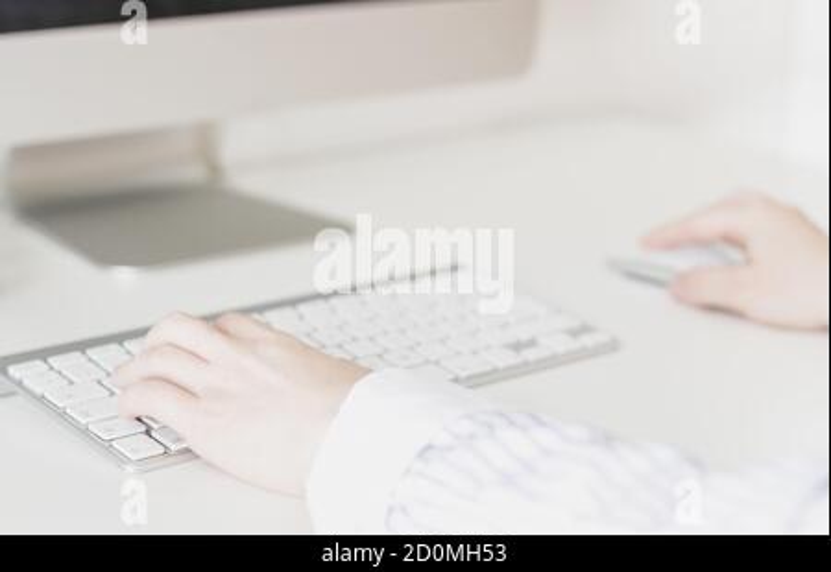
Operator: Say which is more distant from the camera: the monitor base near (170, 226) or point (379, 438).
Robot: the monitor base near (170, 226)
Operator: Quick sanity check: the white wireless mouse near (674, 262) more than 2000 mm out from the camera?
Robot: no
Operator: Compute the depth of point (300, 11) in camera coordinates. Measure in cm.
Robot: I'd say 145.1 cm.
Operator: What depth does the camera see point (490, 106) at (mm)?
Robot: Approximately 1881 mm.
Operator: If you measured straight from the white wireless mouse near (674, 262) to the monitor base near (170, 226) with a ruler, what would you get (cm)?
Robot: Around 34.0 cm.
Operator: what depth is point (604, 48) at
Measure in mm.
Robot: That's 1963 mm.
